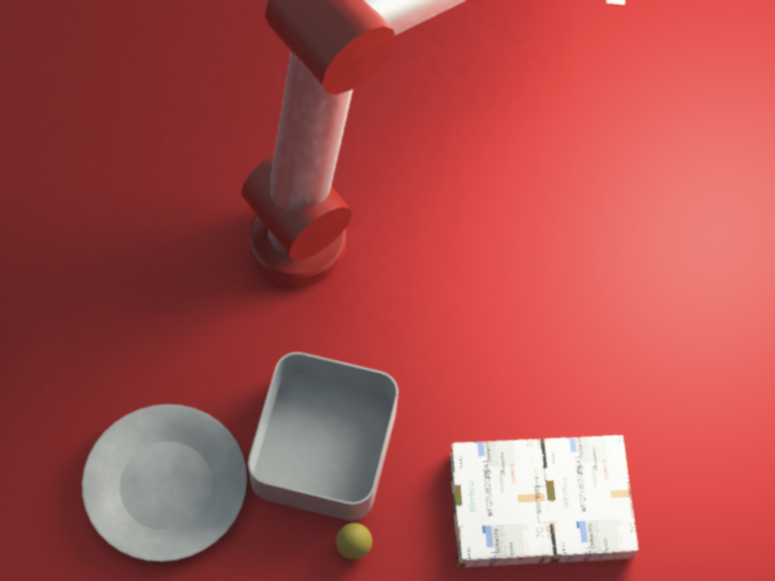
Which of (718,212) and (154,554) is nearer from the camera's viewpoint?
(154,554)

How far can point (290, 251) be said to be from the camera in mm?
1844

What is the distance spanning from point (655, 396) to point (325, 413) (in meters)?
0.42

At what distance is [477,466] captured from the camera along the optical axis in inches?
71.82

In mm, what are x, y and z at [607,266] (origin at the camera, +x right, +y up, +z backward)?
(293, 32, -1987)

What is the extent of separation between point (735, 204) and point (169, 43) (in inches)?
32.31

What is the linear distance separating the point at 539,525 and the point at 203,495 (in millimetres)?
409

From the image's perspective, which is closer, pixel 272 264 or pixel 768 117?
pixel 272 264

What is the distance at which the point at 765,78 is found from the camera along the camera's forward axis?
83.64 inches

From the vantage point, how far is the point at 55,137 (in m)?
2.04

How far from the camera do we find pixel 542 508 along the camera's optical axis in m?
1.80

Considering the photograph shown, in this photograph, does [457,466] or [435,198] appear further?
[435,198]

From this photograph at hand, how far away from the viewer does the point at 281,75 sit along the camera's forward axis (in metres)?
2.10

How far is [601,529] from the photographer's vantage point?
1.80m

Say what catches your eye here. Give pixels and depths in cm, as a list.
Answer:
- plate [164, 482]: 183.2 cm
- ball [354, 541]: 177.1 cm

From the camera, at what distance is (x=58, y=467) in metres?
1.84

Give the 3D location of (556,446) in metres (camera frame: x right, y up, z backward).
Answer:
(0.208, -0.193, -1.839)

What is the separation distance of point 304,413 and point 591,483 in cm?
36.6
